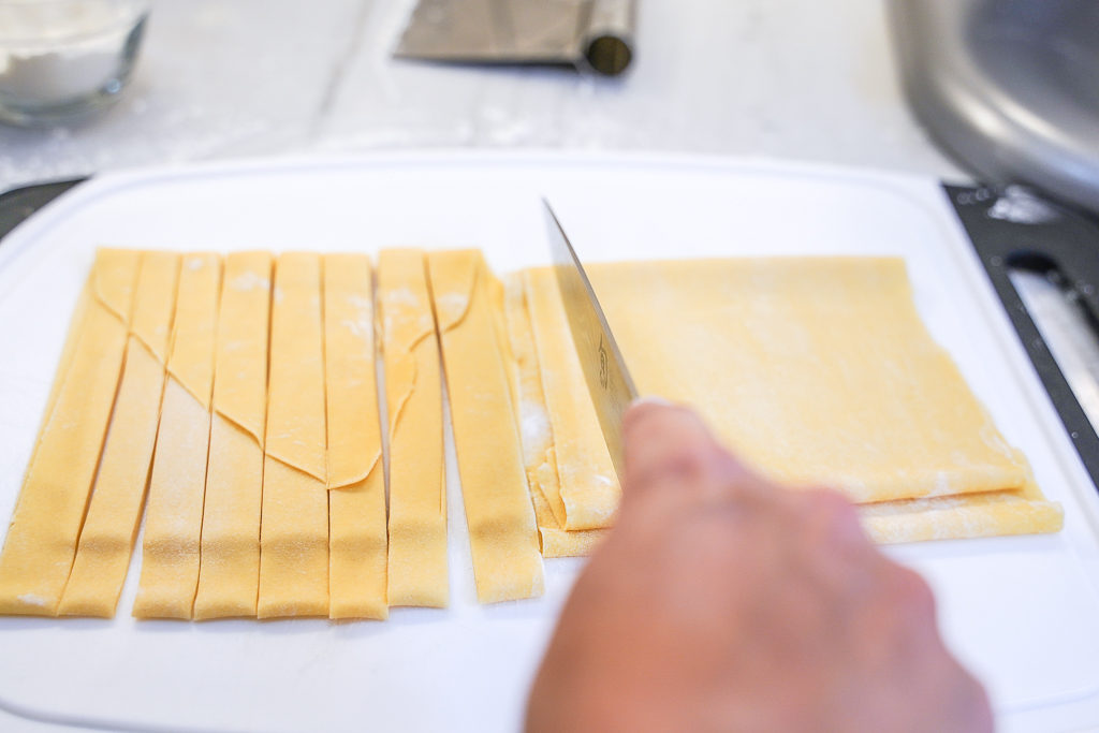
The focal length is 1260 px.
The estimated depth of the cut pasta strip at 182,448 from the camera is 43.2 centimeters.
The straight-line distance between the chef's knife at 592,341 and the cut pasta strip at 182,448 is 14.5 centimeters.
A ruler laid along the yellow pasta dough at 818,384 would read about 21.7 centimeters.
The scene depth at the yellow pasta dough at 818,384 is 47.6 centimeters.
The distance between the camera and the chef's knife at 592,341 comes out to 42.7 centimeters.
